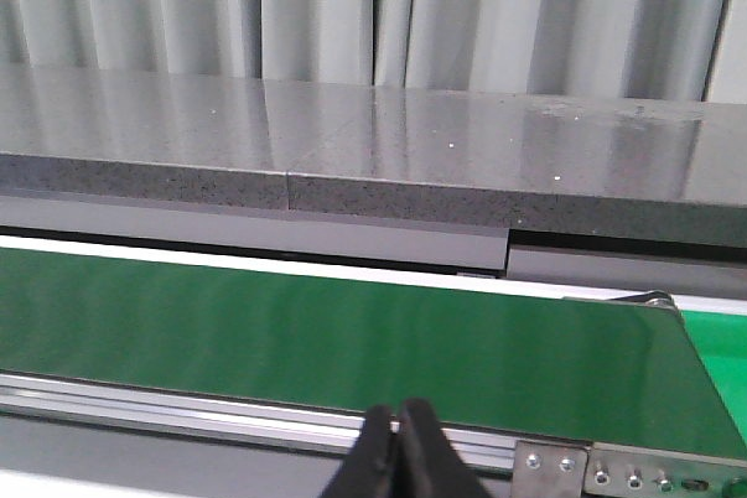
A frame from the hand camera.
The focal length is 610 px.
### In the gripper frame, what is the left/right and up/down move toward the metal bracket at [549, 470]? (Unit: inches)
The gripper should go 2.8 in right and 4.6 in down.

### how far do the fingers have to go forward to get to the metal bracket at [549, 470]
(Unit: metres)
The metal bracket at [549, 470] is 0.148 m ahead.

